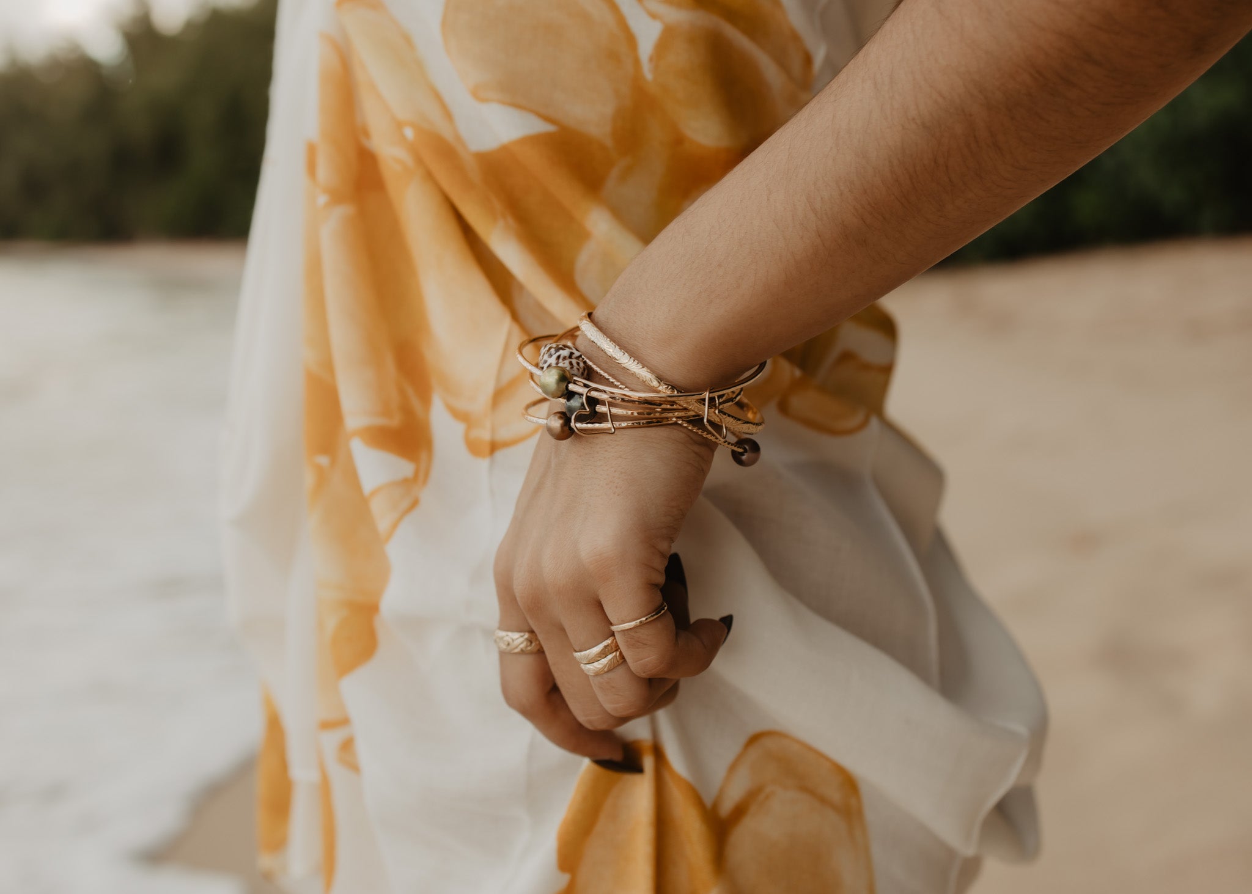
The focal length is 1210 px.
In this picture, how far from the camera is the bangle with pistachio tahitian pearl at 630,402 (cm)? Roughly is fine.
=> 32 cm
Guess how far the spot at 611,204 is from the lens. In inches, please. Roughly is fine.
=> 15 in
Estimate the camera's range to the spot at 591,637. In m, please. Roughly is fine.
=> 0.32 m
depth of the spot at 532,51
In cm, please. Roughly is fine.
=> 36 cm
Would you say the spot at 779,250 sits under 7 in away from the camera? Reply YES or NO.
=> NO
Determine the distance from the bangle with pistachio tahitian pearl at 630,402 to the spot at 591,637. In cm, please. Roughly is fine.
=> 6 cm
